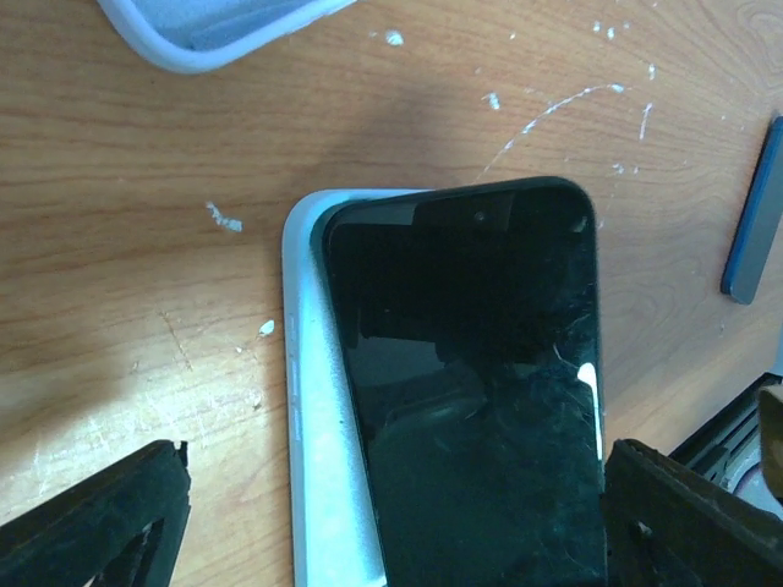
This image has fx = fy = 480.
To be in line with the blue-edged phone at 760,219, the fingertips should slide 30 centimetres right.
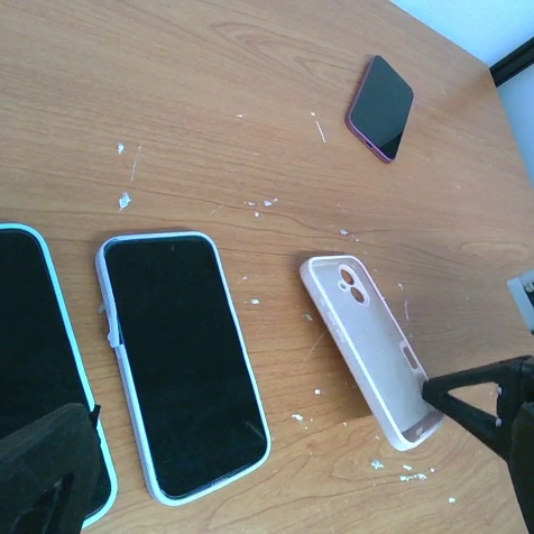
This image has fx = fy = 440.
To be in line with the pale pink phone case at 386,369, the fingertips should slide 6 centimetres right.
